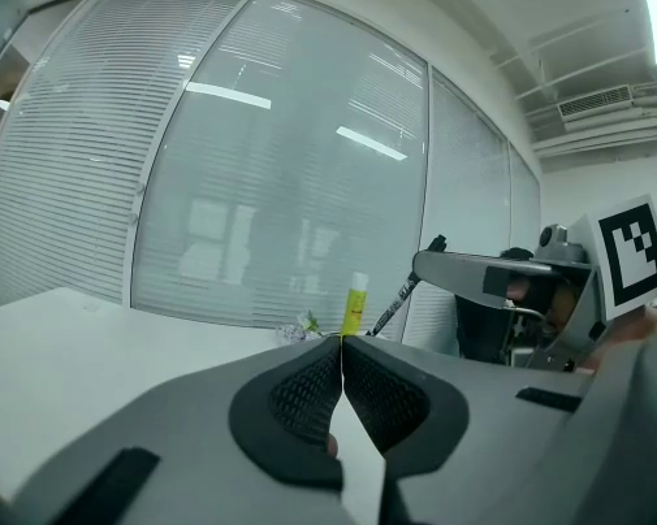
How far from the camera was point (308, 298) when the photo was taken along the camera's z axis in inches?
27.50

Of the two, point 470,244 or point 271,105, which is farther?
point 470,244

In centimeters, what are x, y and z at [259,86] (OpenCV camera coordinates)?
(-26.0, -63.6, 53.5)

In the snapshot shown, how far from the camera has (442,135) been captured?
87.2 centimetres

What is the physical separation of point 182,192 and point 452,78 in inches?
67.79

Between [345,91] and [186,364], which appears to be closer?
[186,364]

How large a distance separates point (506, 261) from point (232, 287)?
26.06 inches

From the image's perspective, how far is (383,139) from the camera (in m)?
0.735

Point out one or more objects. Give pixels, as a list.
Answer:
- marker (397, 306)

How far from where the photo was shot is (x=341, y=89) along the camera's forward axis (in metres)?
0.642

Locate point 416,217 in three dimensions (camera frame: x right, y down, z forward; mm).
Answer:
(407, -203, 836)

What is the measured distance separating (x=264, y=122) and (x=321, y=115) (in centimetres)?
22.4

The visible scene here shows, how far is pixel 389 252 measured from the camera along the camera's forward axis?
800 millimetres

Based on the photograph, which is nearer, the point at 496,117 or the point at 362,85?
the point at 362,85

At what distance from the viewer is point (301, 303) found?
0.690m

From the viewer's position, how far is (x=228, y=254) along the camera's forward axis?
0.587m

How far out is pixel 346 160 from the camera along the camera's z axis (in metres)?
0.689

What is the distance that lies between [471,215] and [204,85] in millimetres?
1457
